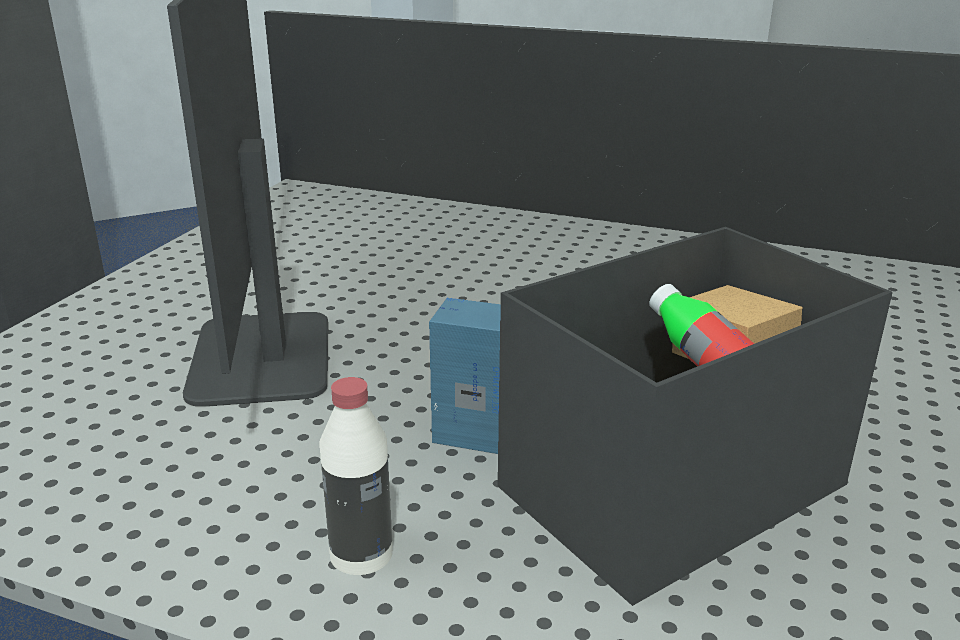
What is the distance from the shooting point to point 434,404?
95.2cm

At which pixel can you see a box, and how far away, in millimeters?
(465, 374), 924 millimeters

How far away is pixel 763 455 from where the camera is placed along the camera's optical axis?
79.3 cm

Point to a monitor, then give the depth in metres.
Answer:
[237, 221], 0.965 metres

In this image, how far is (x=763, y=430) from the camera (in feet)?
2.55

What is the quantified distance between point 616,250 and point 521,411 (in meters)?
0.70

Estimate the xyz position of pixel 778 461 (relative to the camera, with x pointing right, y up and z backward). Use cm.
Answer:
(27.4, -13.0, -81.3)

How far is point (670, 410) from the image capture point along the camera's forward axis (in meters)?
0.68

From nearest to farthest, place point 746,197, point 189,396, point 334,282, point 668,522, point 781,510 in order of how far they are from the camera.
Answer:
point 668,522 → point 781,510 → point 189,396 → point 334,282 → point 746,197

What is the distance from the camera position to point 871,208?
1.42m

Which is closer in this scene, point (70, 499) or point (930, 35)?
point (70, 499)

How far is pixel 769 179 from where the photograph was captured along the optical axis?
1462 millimetres

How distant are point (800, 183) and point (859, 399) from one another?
0.68 meters

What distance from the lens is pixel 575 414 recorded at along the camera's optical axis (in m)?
0.76

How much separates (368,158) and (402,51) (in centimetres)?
22.2

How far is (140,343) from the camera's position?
117.8 cm

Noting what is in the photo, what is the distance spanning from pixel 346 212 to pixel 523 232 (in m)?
0.34

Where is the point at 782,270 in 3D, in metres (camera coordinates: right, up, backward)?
(0.310, 0.051, -0.907)

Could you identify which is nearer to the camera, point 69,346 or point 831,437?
point 831,437
